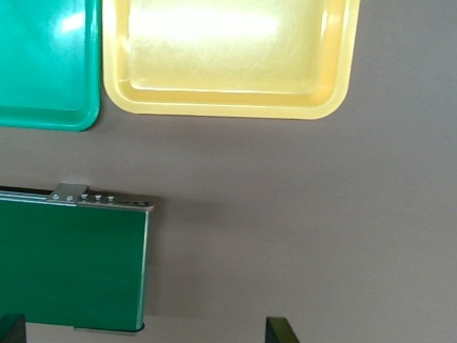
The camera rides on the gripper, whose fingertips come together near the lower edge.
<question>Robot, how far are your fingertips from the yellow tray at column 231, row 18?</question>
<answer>14.8 inches</answer>
